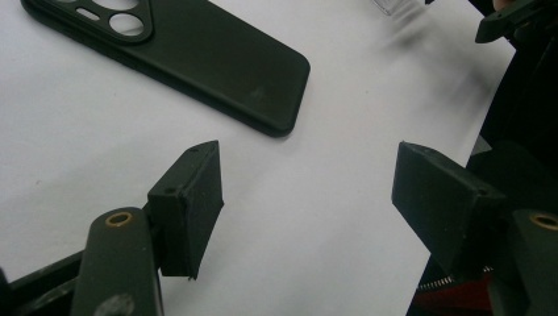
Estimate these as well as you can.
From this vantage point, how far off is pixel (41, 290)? 5.7 centimeters, roughly.
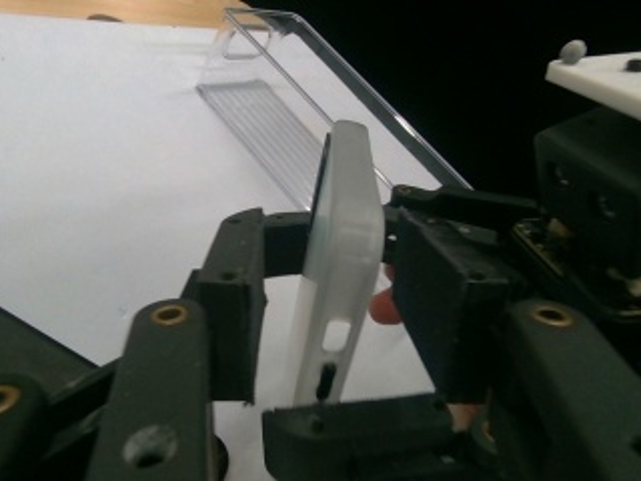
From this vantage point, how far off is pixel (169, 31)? 40.3 centimeters, roughly.
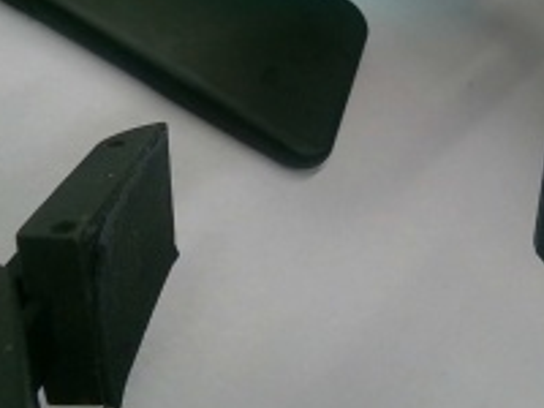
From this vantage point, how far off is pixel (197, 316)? 16.4 centimeters, roughly.
